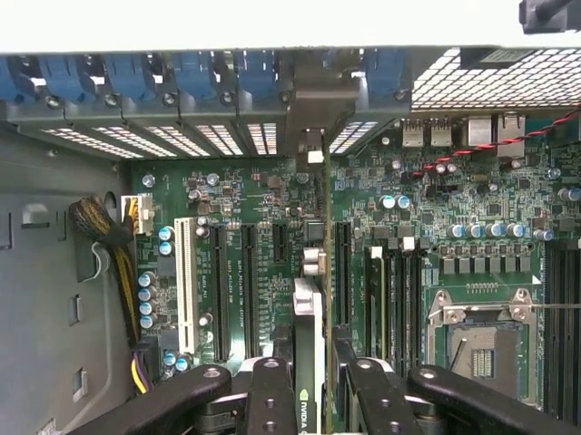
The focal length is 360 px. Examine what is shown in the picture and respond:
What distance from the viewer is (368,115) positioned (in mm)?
131

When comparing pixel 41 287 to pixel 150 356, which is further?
pixel 150 356

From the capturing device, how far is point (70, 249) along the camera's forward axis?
0.173m

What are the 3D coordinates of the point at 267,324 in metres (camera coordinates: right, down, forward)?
(-0.015, 0.068, 0.237)

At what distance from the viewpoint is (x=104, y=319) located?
8.05 inches

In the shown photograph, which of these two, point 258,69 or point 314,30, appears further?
point 258,69

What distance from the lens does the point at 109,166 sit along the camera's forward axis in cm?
21.3

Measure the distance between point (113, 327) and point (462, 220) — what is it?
0.763 ft

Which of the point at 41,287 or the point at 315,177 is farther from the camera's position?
the point at 315,177

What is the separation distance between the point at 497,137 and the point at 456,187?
0.036 m

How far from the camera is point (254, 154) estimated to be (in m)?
0.217

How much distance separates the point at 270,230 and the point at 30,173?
133mm

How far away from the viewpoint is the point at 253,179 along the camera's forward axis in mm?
233

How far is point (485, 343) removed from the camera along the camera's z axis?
0.787 ft

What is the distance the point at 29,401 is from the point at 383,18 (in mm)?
186

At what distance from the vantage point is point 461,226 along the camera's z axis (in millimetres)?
234

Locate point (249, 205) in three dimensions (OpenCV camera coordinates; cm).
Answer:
(-2.6, -1.1, 23.4)
